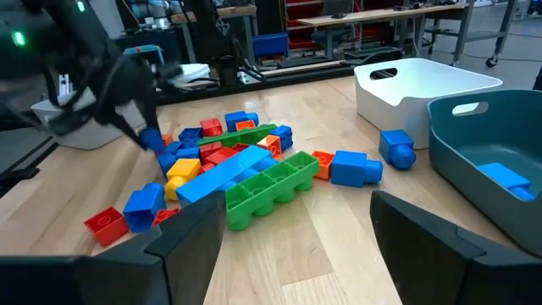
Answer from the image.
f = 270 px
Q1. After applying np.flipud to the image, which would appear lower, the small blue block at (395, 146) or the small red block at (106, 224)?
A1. The small blue block

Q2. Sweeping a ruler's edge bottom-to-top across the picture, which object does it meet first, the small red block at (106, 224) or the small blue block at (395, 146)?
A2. The small red block

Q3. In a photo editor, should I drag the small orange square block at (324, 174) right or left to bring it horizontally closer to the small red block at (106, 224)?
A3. Left

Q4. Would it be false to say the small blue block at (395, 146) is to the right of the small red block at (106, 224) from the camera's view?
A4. No

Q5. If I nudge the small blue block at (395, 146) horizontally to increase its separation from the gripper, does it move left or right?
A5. Right

